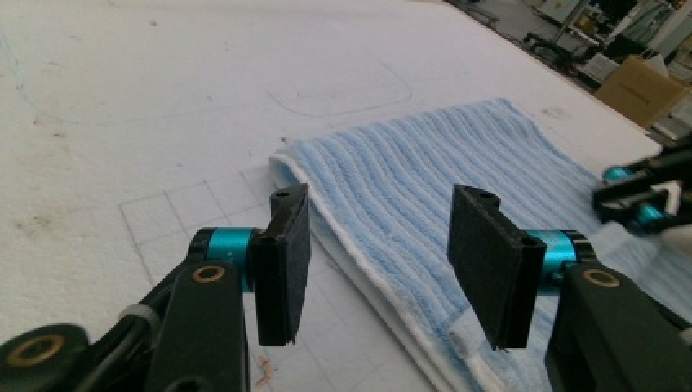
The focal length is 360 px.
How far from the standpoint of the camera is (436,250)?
0.647 feet

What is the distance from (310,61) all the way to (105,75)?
0.16 metres

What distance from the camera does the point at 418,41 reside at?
1.432ft

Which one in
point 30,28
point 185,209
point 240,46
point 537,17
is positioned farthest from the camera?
point 537,17

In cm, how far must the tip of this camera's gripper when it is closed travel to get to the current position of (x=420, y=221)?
10.4

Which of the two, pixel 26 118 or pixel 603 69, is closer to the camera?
pixel 26 118

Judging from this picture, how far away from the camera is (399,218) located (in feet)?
0.69

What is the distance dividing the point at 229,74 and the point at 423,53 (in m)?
0.25

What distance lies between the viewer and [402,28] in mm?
453

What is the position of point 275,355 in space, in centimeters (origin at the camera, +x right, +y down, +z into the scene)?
(-2.7, 6.1, 13.6)

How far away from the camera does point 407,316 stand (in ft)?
0.51

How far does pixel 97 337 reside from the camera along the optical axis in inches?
4.78

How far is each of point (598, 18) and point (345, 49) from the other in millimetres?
4147

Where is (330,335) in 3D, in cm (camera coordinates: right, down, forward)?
(-0.7, 5.8, 14.8)

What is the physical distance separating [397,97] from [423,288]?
0.20 metres

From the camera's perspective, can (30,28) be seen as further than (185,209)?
Yes

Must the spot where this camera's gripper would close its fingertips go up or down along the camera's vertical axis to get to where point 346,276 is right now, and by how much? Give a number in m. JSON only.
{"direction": "down", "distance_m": 0.031}

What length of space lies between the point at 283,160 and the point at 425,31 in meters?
0.37

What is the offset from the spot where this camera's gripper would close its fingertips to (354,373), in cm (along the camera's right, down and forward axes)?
(-0.6, 6.3, 2.7)

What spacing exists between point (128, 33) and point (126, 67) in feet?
0.15

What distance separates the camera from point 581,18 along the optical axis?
3.46m

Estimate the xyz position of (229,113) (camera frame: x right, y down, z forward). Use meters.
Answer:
(-0.075, -0.053, 0.227)

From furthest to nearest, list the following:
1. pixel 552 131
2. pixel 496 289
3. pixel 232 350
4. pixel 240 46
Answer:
pixel 552 131 → pixel 240 46 → pixel 496 289 → pixel 232 350

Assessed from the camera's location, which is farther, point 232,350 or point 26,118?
point 26,118

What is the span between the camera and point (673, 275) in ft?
0.83

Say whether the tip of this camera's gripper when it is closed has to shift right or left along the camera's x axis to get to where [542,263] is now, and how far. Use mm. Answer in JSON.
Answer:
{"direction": "right", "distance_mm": 30}

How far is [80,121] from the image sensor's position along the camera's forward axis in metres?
0.18
